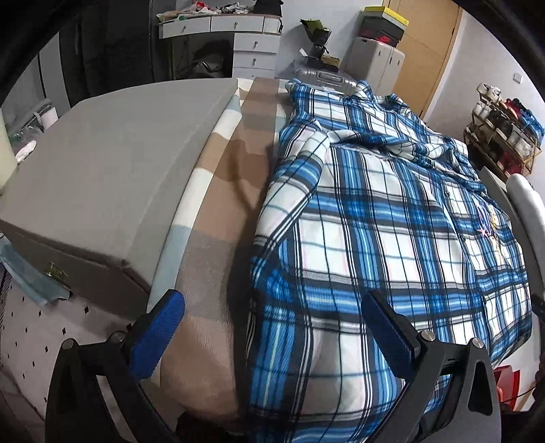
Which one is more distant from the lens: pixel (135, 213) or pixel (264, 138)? pixel (264, 138)
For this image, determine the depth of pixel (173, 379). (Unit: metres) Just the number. 0.088
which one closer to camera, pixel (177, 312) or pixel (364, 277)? pixel (177, 312)
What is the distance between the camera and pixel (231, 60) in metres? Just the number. 1.119
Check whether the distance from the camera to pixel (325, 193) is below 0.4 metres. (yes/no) Yes.
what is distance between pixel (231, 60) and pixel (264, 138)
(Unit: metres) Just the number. 1.474
